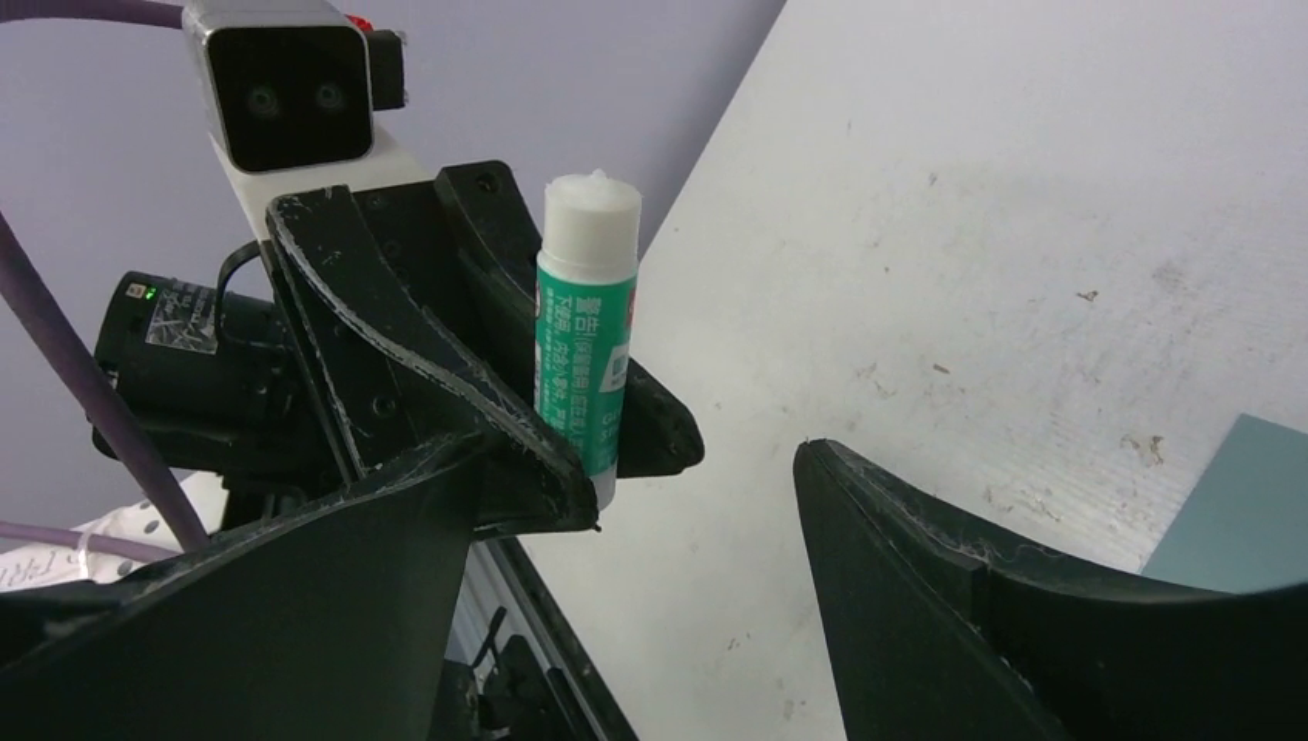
(1) I'd like to know the width of the small white cap seen at <593, 201>. Measure in metres. Tell me briefly.
Solution: About 0.017 metres, judging by the image.
(2) How far is the glue tube from me, looking through this camera? Measure in metres. Tell me briefly.
Solution: It's 0.122 metres away.
(3) Estimate depth: the small white cap seen at <593, 201>. Measure in metres. Tell me briefly.
Solution: It's roughly 0.119 metres from the lens.
